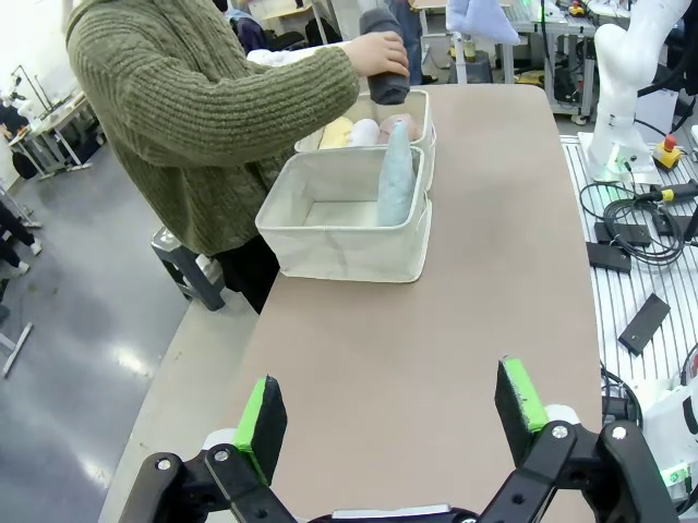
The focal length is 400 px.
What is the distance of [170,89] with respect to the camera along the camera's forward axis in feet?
1.480

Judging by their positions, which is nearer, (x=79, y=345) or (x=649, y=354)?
(x=649, y=354)

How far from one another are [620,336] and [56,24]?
602.2 cm

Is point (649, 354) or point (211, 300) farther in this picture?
point (211, 300)

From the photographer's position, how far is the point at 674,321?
63.4 cm

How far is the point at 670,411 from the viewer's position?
0.444m

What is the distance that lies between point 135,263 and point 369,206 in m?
2.144

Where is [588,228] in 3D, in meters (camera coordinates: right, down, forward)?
(0.590, -0.090, 0.841)

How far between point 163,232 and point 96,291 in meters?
0.997

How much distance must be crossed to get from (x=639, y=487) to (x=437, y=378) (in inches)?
20.82

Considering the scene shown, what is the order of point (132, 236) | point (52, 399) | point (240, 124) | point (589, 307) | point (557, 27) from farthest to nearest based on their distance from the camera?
point (132, 236) > point (557, 27) > point (52, 399) > point (589, 307) > point (240, 124)

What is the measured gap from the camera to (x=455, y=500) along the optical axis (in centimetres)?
45.3

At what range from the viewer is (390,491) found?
0.483 meters

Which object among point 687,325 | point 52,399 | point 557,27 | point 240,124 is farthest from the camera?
point 557,27

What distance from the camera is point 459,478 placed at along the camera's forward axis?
47.2 centimetres

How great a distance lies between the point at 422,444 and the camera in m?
0.517

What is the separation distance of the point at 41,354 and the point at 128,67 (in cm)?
255.9

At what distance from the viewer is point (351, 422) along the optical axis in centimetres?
56.2

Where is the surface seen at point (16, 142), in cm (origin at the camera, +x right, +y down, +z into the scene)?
(-386.5, -144.5, 331.0)

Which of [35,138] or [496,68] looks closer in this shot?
[496,68]

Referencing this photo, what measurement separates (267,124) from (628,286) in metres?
0.801

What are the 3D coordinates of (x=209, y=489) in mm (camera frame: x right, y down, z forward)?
(-37, 60, 90)

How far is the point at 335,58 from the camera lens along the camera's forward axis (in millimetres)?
495
